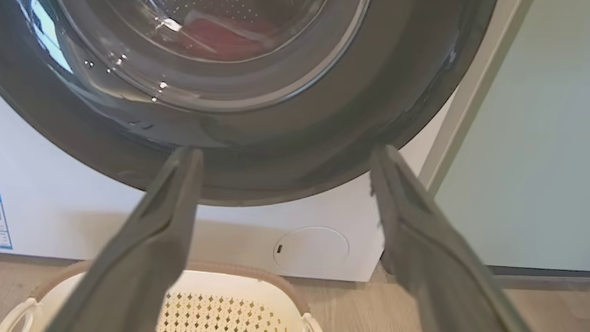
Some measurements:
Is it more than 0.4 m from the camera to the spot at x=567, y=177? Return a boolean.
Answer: true
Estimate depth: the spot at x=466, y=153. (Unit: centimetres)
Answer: around 58.0 cm
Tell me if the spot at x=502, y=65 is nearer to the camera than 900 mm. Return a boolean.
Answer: true
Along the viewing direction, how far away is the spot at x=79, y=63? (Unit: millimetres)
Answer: around 449 mm
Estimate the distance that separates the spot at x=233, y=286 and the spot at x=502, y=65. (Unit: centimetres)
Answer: around 42.0 cm
